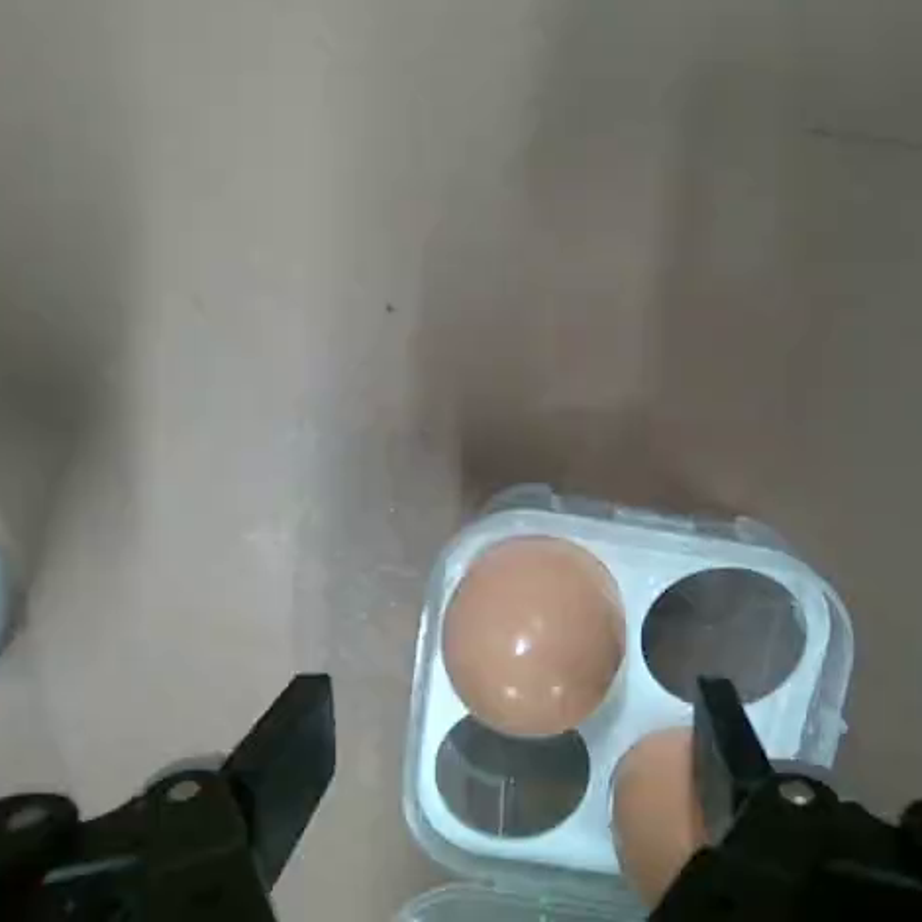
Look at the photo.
Taken left-right from the claw, the brown egg near <536, 618> is located 0.003 metres to the right.
The remaining forward travel before the fingers are even with the brown egg near <536, 618> is 0.012 metres.
To touch the small egg carton near <501, 805>, the robot must shift its gripper 0.009 metres to the left, 0.052 metres down and 0.049 metres forward.
For the jaws to point directly at the brown egg near <536, 618>, the camera frame direction is up.
